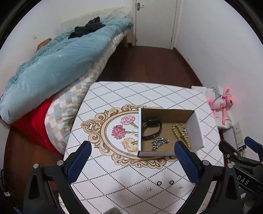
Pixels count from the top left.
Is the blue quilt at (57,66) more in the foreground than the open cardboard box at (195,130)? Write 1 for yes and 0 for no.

0

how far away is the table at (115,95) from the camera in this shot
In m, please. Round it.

0.40

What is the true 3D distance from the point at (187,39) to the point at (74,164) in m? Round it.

1.96

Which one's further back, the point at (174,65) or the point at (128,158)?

point at (174,65)

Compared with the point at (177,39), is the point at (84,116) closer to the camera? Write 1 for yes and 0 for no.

1

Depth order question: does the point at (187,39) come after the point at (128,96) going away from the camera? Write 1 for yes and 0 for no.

1

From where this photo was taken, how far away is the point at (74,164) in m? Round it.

0.07

